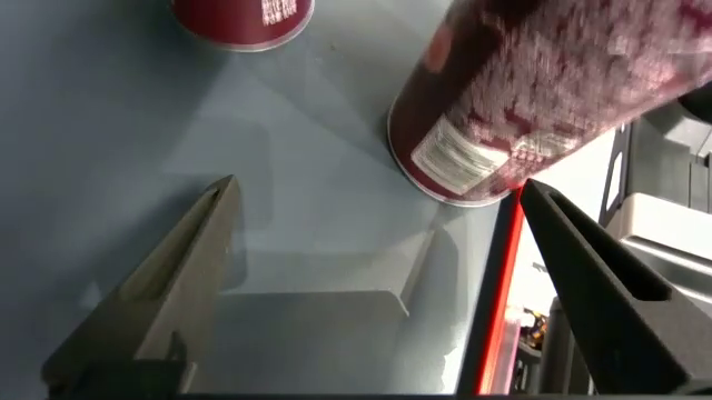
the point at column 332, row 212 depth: 0.143 metres.
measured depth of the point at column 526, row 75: 0.091 metres.
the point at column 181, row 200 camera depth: 0.136 metres.
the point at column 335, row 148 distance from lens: 0.152 metres.
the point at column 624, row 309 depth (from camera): 0.079 metres.
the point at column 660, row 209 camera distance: 0.376 metres.
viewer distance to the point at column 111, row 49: 0.150 metres.
